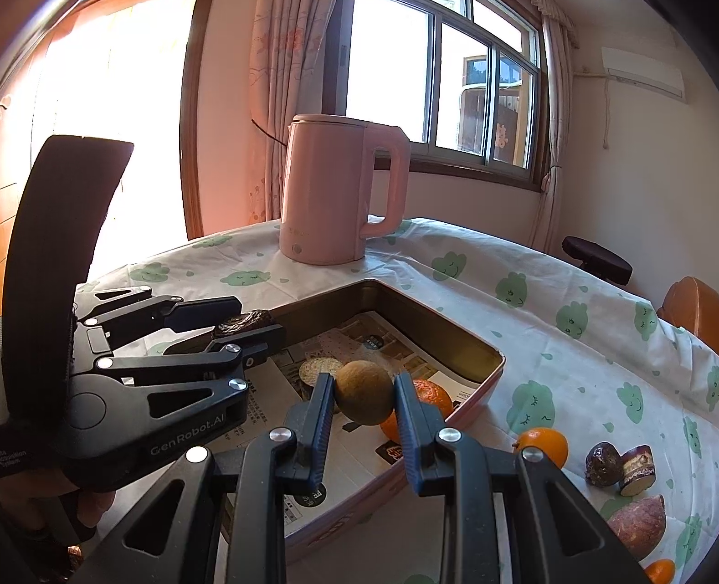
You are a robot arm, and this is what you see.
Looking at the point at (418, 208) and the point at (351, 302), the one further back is the point at (418, 208).
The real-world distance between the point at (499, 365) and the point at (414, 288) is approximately 0.190 m.
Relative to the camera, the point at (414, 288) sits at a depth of 0.346 m.
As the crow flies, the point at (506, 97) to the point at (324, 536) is 2.301 m.
